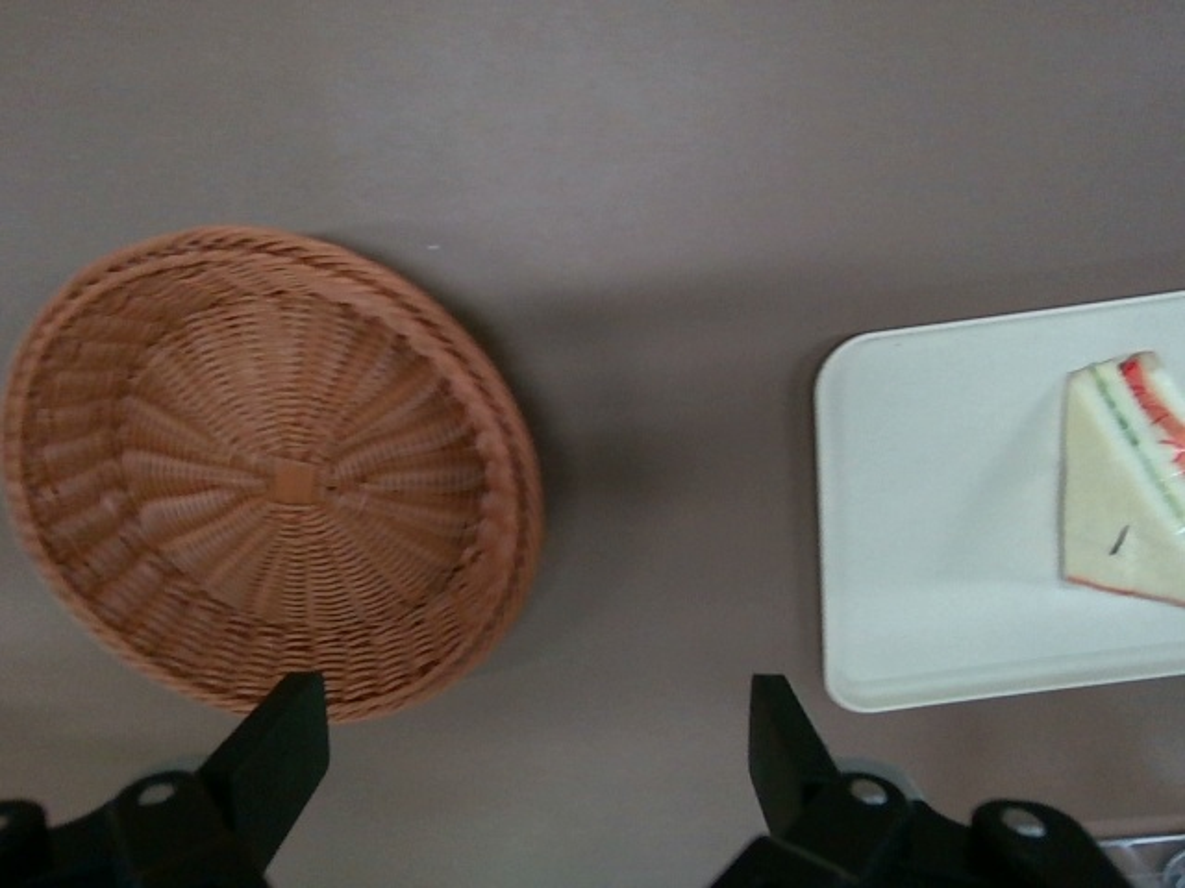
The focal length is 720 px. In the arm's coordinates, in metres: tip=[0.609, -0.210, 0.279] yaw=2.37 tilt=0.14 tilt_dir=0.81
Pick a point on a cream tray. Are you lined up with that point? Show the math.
Cream tray: pixel (926, 535)
Going straight down, the gripper lands at: (573, 400)
Error right in the image ≈ 0.226 m
Error up in the image ≈ -0.093 m
Image right, in the arm's axes = (cos(yaw), sin(yaw)) = (cos(2.37), sin(2.37)) = (-0.717, 0.697)
Image up, in the arm's axes = (-sin(yaw), cos(yaw)) = (-0.697, -0.717)
Move = error right × image right + error up × image up = 0.226 × (-0.717, 0.697) + (-0.093) × (-0.697, -0.717) = (-0.097, 0.224) m
Target = tip + move = (0.609, -0.210) + (-0.097, 0.224) = (0.512, 0.014) m
Distance to move = √((-0.097)² + 0.224²) = 0.244 m
Lined up (within 0.02 m)? 0.244 ≥ 0.02, so no
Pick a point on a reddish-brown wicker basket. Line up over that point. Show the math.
Reddish-brown wicker basket: pixel (280, 472)
Going straight down, the gripper lands at: (573, 400)
Error right in the image ≈ -0.177 m
Error up in the image ≈ -0.039 m
Image right, in the arm's axes = (cos(yaw), sin(yaw)) = (cos(2.37), sin(2.37)) = (-0.717, 0.697)
Image up, in the arm's axes = (-sin(yaw), cos(yaw)) = (-0.697, -0.717)
Move = error right × image right + error up × image up = -0.177 × (-0.717, 0.697) + (-0.039) × (-0.697, -0.717) = (0.154, -0.095) m
Target = tip + move = (0.609, -0.210) + (0.154, -0.095) = (0.763, -0.305) m
Distance to move = √(0.154² + (-0.095)²) = 0.181 m
Lined up to begin with (within 0.02 m)? 0.181 ≥ 0.02, so no
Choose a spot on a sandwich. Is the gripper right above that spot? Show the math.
Sandwich: pixel (1111, 491)
Going straight down, the gripper lands at: (573, 400)
Error right in the image ≈ 0.341 m
Error up in the image ≈ -0.063 m
Image right, in the arm's axes = (cos(yaw), sin(yaw)) = (cos(2.37), sin(2.37)) = (-0.717, 0.697)
Image up, in the arm's axes = (-sin(yaw), cos(yaw)) = (-0.697, -0.717)
Move = error right × image right + error up × image up = 0.341 × (-0.717, 0.697) + (-0.063) × (-0.697, -0.717) = (-0.201, 0.283) m
Target = tip + move = (0.609, -0.210) + (-0.201, 0.283) = (0.408, 0.073) m
Distance to move = √((-0.201)² + 0.283²) = 0.347 m
Lined up (within 0.02 m)? 0.347 ≥ 0.02, so no
